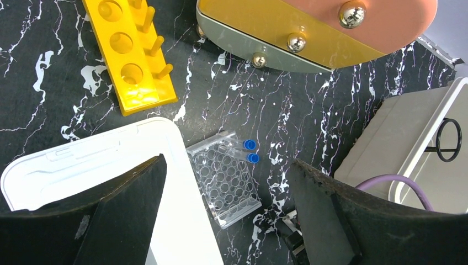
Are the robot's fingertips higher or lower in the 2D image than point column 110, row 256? higher
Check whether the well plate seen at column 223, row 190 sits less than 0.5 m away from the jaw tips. yes
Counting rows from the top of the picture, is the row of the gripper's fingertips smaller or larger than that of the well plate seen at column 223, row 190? smaller
